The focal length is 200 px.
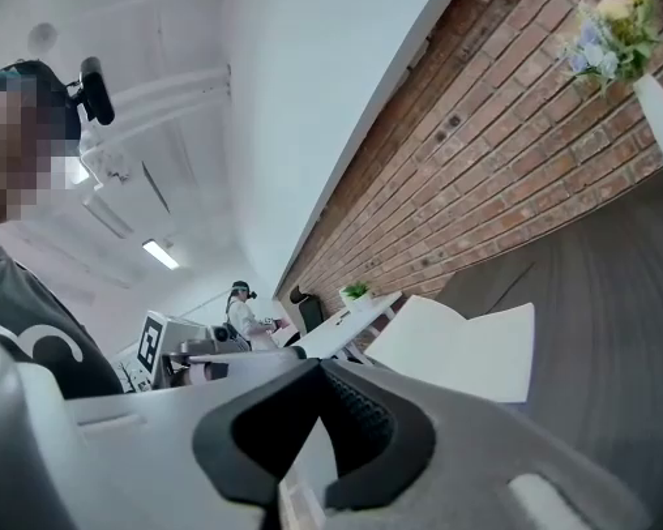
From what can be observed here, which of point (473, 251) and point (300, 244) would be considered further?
point (300, 244)

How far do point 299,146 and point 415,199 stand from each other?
0.65 meters

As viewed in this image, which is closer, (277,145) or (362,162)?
(362,162)

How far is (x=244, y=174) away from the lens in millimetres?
1818

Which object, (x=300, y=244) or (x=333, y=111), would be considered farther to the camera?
(x=300, y=244)

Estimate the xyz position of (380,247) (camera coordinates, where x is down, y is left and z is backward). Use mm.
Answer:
(-95, -263, -1049)

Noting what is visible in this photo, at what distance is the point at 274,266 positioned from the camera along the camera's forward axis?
2.54m

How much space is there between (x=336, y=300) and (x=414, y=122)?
152.0 cm

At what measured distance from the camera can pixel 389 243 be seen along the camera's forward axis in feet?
3.22

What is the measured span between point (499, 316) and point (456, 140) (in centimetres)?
54.0

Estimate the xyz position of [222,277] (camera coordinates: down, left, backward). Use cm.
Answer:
(28.0, 247.0, -411.3)

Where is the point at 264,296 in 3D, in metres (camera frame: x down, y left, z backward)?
(0.693, 1.451, -4.098)

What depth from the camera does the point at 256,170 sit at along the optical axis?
1.54 m

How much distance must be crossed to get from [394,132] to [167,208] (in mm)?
2587

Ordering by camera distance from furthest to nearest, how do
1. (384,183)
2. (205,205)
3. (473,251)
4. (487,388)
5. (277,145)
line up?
(205,205), (277,145), (384,183), (473,251), (487,388)

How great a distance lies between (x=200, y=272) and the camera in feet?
12.91

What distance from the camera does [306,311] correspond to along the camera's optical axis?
7.371ft

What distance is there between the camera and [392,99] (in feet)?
1.95

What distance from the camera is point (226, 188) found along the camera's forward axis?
2.66 metres

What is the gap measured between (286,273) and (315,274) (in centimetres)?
66.1

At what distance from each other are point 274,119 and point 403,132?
78.3 cm

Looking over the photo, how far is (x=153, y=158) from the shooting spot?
60.02 inches

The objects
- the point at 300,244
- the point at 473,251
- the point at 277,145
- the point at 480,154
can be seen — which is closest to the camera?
the point at 480,154
